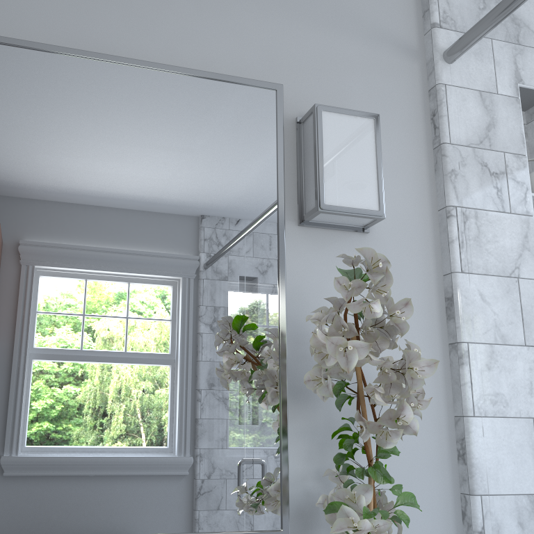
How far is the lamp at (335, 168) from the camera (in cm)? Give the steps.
Edges: (340, 108), (340, 229)
Actual size ≈ 27.4 cm
Size in pixels = 229 - 108 = 121 px
Focal length ≈ 620 px
Distance from the camera = focal length · actual size / size in pixels = 620 · 27.4 / 121 = 140.4 cm
